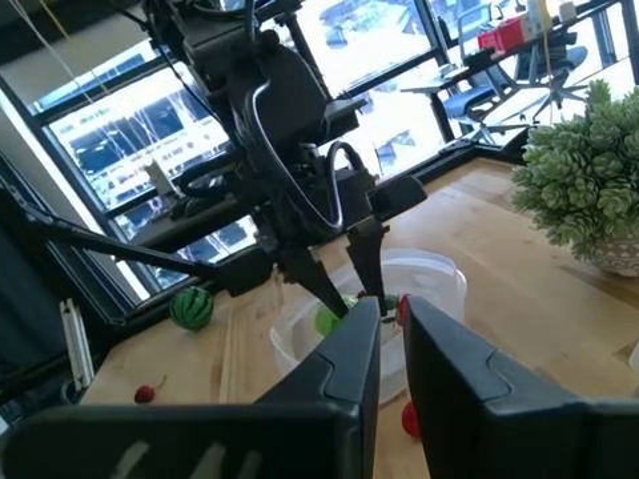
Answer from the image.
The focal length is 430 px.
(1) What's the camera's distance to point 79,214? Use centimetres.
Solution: Around 338.8 cm.
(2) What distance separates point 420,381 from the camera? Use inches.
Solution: Its depth is about 3.4 in.
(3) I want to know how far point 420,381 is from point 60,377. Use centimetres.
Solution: 83.7 cm or so.
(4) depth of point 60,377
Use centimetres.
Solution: 75.9 cm, roughly.
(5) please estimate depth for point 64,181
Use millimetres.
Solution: I'd estimate 3320 mm.
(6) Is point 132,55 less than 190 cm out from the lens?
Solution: No
